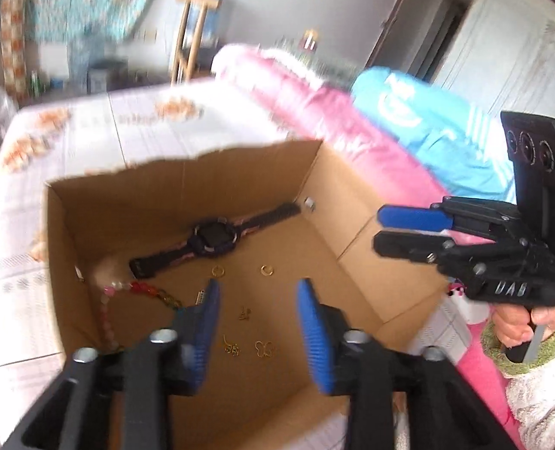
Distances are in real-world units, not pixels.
- the spot at (169, 104)–the spot at (426, 204) distance: 0.56m.
- which nearer the spot at (426, 204) vs the spot at (116, 274): The spot at (116, 274).
- farthest of the spot at (379, 18) and the spot at (430, 155): The spot at (379, 18).
